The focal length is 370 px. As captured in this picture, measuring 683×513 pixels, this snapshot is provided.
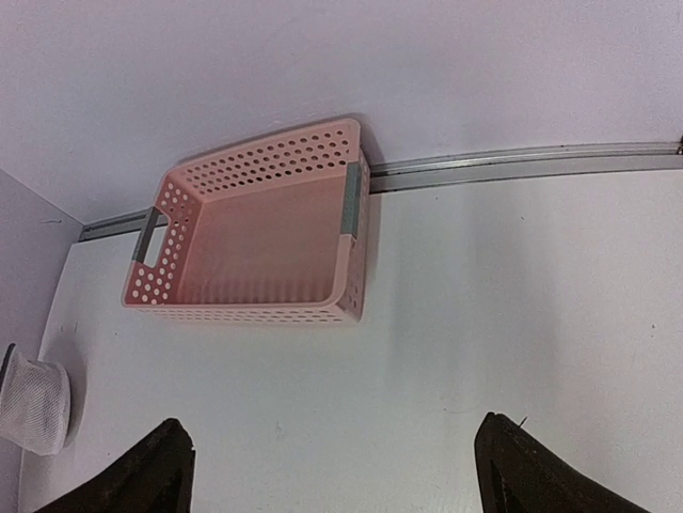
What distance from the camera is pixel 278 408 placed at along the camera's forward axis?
0.349 metres

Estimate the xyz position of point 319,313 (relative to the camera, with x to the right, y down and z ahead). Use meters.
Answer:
(-0.013, 0.050, 0.324)

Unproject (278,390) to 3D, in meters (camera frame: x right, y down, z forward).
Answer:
(-0.058, 0.137, 0.358)

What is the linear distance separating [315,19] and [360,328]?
29.5 centimetres

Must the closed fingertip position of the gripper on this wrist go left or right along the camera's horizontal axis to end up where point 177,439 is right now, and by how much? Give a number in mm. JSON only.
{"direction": "left", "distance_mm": 42}

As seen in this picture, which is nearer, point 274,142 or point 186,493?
point 186,493

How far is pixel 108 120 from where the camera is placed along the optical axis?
416mm

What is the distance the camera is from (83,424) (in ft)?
1.475

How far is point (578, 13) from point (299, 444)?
1.567ft

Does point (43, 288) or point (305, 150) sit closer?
point (305, 150)

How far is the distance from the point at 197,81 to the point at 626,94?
0.471 meters

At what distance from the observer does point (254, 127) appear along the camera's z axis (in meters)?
0.420

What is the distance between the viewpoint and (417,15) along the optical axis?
26.6 cm

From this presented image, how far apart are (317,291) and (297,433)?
0.489ft

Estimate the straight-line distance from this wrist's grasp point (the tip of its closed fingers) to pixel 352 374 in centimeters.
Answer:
25.0

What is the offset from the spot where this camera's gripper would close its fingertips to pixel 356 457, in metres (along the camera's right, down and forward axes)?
(0.020, 0.131, 0.205)

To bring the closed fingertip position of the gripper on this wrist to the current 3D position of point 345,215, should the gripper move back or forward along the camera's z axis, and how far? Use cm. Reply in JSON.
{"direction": "forward", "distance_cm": 22.3}

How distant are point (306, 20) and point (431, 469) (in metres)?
0.410

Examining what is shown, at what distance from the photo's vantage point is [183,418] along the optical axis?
0.386 meters

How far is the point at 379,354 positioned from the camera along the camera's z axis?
33.6cm

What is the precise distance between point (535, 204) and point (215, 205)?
16.59 inches

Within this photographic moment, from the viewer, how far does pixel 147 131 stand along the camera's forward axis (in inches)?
17.17

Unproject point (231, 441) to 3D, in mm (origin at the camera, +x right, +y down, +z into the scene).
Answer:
(-111, 199, 351)

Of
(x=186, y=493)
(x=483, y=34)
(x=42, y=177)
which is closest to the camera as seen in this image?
(x=186, y=493)

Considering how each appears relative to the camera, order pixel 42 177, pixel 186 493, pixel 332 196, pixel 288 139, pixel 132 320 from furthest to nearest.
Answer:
1. pixel 42 177
2. pixel 132 320
3. pixel 332 196
4. pixel 288 139
5. pixel 186 493

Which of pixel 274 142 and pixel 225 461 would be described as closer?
pixel 225 461

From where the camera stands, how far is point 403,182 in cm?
42.6
